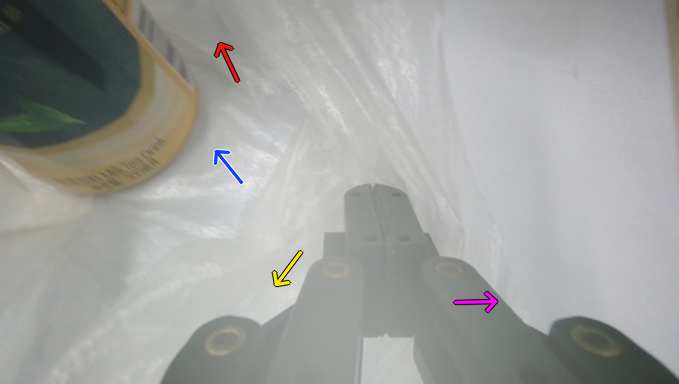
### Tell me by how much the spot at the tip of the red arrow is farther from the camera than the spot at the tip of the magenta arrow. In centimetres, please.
8.6

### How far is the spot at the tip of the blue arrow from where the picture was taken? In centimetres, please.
14.2

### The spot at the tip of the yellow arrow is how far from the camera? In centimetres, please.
12.6

